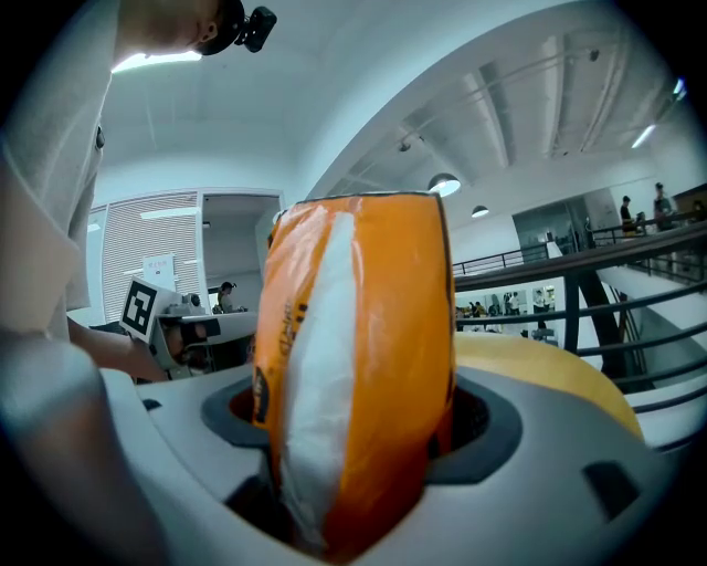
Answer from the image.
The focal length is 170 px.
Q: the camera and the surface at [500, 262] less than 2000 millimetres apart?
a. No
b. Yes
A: a
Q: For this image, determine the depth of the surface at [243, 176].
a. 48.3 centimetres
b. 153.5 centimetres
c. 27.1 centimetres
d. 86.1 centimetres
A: b
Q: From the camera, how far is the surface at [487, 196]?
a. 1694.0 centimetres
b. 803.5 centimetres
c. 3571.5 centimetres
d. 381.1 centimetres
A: d
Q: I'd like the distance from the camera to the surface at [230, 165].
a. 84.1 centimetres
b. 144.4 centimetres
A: b
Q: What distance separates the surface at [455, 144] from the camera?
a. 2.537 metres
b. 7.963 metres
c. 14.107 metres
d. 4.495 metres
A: a
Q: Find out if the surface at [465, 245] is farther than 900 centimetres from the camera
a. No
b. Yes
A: a
